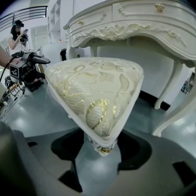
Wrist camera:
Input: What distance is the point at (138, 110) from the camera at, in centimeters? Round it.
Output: 52 centimeters.
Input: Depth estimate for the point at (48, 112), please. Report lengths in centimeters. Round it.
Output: Maybe 54 centimeters.
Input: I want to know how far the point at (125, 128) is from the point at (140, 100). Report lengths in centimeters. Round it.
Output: The distance is about 43 centimeters.
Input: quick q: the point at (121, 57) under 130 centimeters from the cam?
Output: yes
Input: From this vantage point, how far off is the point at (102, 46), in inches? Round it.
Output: Roughly 24 inches from the viewpoint.
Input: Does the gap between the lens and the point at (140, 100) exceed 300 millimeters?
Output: yes
